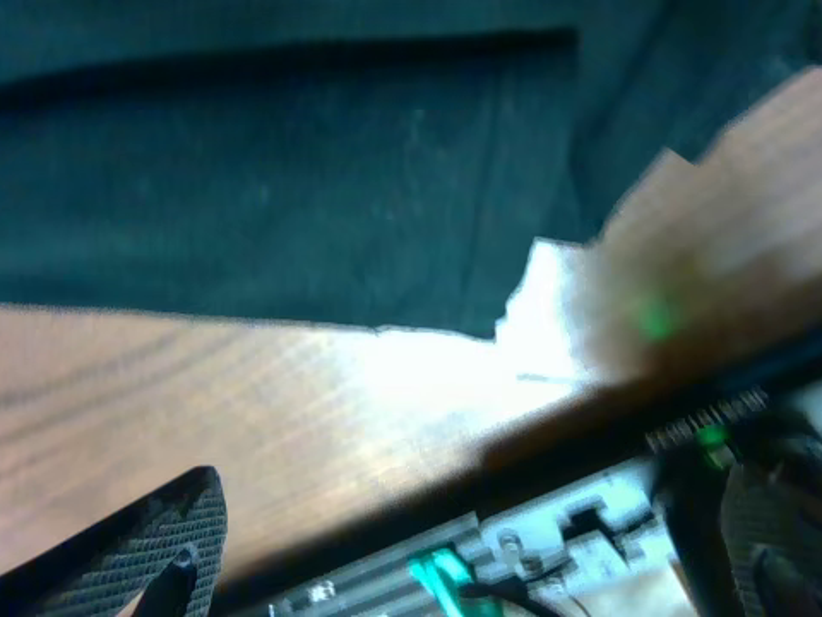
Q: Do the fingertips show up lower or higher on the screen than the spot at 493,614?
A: The fingertips are higher in the camera image.
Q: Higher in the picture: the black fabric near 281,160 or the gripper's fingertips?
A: The black fabric near 281,160 is higher in the picture.
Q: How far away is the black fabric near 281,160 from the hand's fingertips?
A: My estimate: 101 mm.
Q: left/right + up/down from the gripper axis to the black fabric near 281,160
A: You'd move 50 mm left and 46 mm up.
